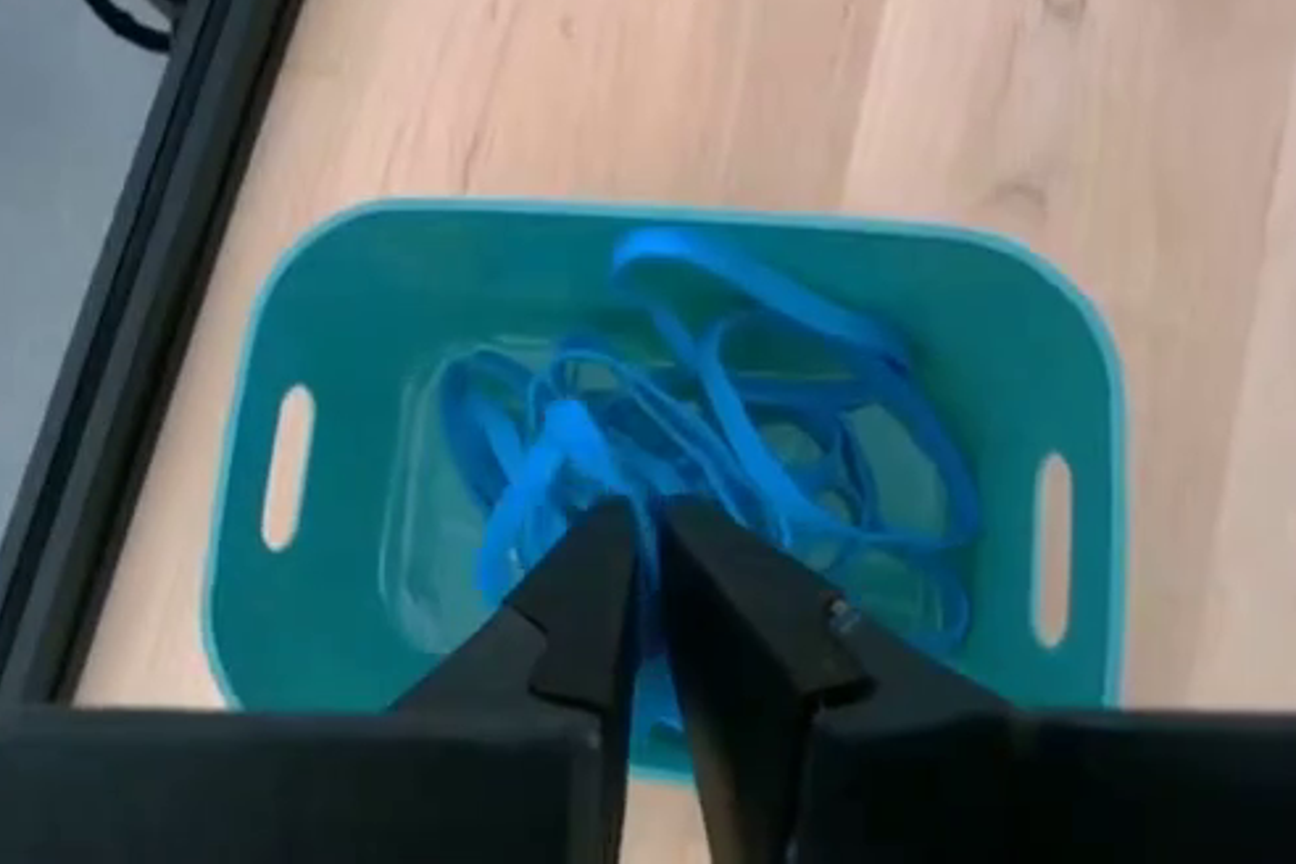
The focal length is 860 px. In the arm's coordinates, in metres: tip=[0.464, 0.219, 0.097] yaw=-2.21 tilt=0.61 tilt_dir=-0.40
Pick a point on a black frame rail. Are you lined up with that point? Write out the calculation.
Black frame rail: at (48, 583)
Spot straight below the gripper: (685, 574)
Offset right in the image ≈ -0.155 m
Offset up in the image ≈ -0.003 m
Image right, in the arm's axes = (cos(yaw), sin(yaw)) = (cos(-2.21), sin(-2.21)) = (-0.597, -0.803)
Image up, in the arm's axes = (-sin(yaw), cos(yaw)) = (0.803, -0.597)
Move = offset right * image right + offset up * image up = -0.155 * (-0.597, -0.803) + (-0.003) * (0.803, -0.597) = (0.090, 0.126) m
Target = tip + move = (0.464, 0.219) + (0.090, 0.126) = (0.554, 0.345) m
Length of the move = sqrt(0.090^2 + 0.126^2) = 0.155 m
Lined up (within 0.02 m)? 0.155 >= 0.02, so no
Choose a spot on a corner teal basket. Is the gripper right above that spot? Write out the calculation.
Corner teal basket: at (417, 280)
Spot straight below the gripper: (685, 574)
Offset right in the image ≈ -0.053 m
Offset up in the image ≈ 0.060 m
Image right, in the arm's axes = (cos(yaw), sin(yaw)) = (cos(-2.21), sin(-2.21)) = (-0.597, -0.803)
Image up, in the arm's axes = (-sin(yaw), cos(yaw)) = (0.803, -0.597)
Move = offset right * image right + offset up * image up = -0.053 * (-0.597, -0.803) + 0.060 * (0.803, -0.597) = (0.080, 0.007) m
Target = tip + move = (0.464, 0.219) + (0.080, 0.007) = (0.544, 0.226) m
Length of the move = sqrt(0.080^2 + 0.007^2) = 0.080 m
Lined up (within 0.02 m)? 0.080 >= 0.02, so no
